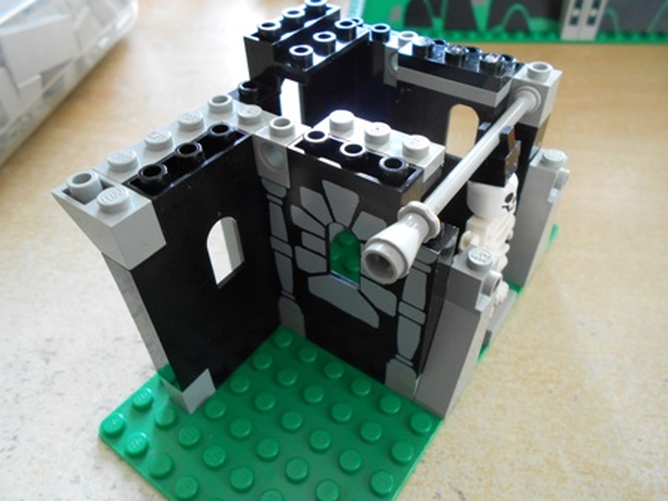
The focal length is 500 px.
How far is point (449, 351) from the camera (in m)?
0.105
